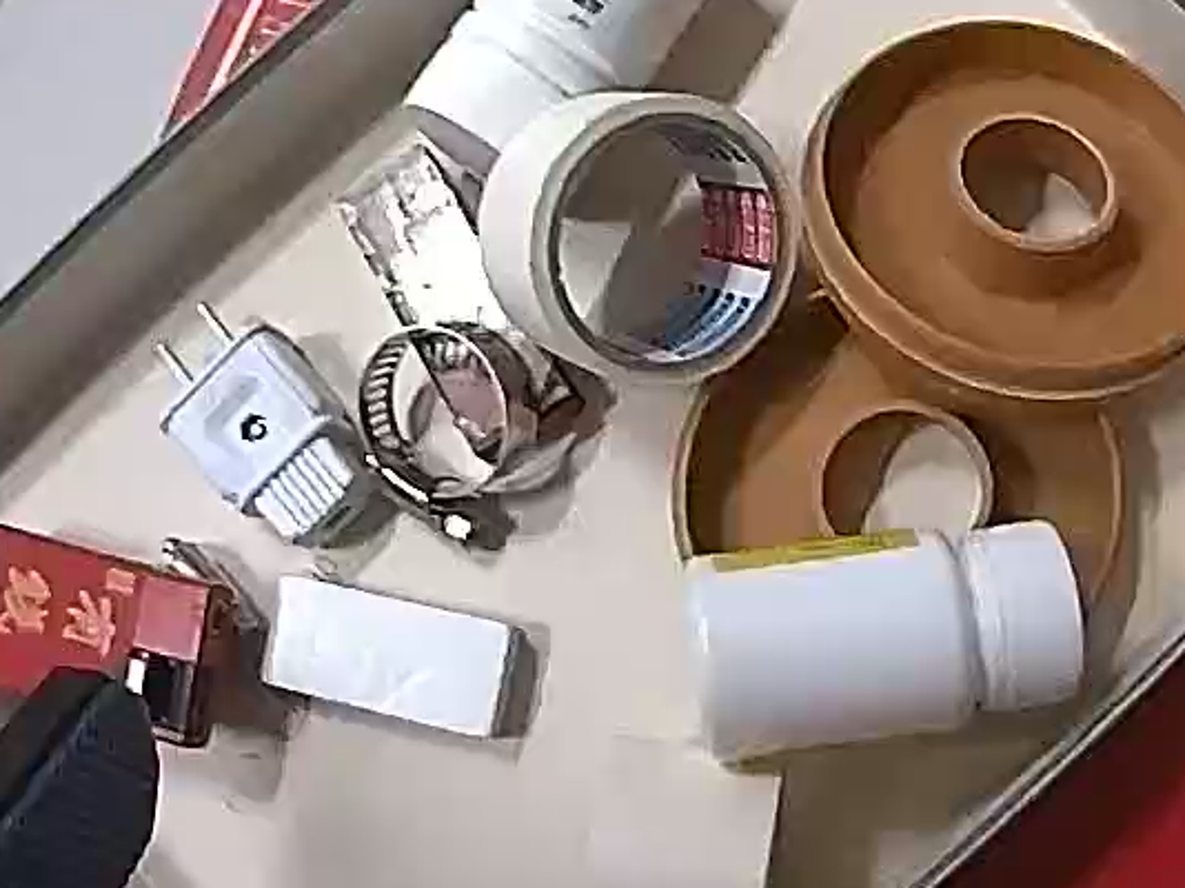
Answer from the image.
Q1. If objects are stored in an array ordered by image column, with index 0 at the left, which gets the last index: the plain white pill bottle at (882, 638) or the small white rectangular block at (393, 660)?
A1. The plain white pill bottle

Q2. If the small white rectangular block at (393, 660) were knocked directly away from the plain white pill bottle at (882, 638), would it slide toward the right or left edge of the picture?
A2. Left

